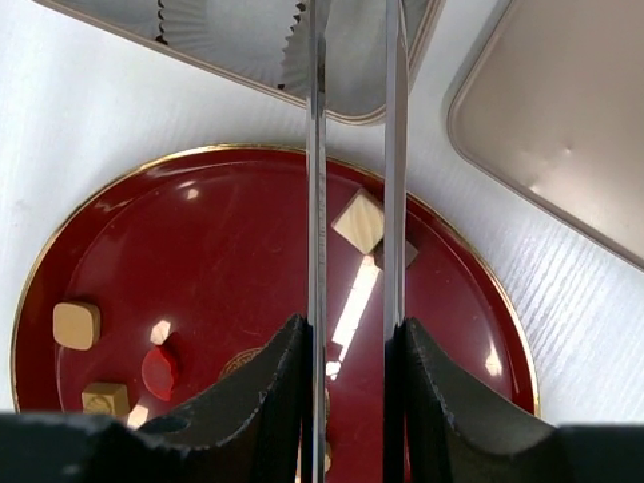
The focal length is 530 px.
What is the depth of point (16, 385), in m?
0.303
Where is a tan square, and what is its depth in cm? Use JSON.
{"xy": [75, 319], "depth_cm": 30.1}
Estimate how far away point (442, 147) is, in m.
0.270
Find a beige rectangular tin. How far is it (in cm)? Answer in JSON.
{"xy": [624, 94], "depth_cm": 25.3}
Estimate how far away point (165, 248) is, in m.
0.295
